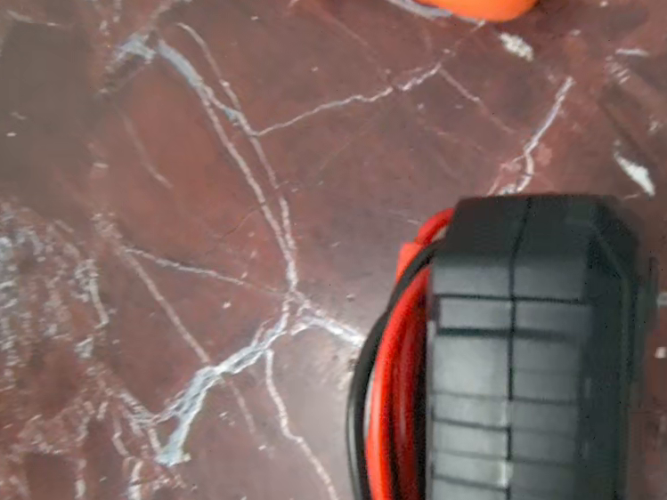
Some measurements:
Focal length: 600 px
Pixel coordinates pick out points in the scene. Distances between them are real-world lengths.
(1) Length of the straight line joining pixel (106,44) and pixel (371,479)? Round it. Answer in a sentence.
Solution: distance from pixel (106,44) to pixel (371,479) is roughly 19cm
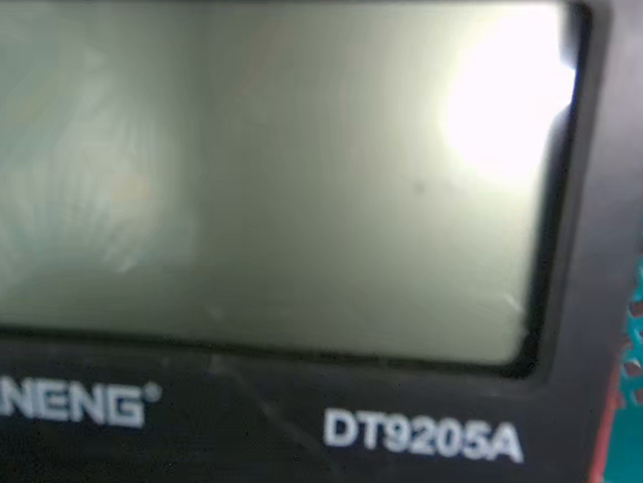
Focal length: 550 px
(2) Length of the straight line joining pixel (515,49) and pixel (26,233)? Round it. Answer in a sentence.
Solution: distance from pixel (515,49) to pixel (26,233) is roughly 5cm
